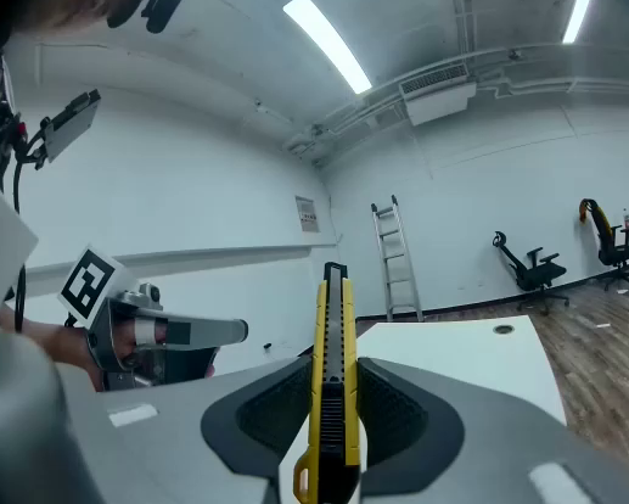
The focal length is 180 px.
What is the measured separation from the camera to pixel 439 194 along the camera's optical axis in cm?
231.5

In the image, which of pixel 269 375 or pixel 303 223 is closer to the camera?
pixel 269 375

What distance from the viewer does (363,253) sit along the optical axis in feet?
10.373

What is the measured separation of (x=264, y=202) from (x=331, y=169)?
182.0 centimetres

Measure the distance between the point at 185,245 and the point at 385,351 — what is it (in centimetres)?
182.7

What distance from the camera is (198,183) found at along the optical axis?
5.895 ft

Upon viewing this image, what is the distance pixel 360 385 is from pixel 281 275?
2.435m

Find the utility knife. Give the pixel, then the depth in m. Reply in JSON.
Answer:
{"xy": [331, 390], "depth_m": 0.088}

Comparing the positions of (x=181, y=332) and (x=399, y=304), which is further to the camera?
(x=399, y=304)

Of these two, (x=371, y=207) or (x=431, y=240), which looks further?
(x=371, y=207)

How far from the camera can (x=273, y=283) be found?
7.651 ft

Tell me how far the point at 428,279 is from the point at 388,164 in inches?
78.93

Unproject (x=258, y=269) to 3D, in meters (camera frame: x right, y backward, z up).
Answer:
(-0.686, -2.227, -0.207)

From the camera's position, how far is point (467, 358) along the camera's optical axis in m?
0.319

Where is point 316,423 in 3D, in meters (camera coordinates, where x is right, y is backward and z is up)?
(-0.002, -0.077, -0.093)

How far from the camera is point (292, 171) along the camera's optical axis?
9.940ft

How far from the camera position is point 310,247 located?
3.033 m

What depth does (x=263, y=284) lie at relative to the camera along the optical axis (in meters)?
2.224
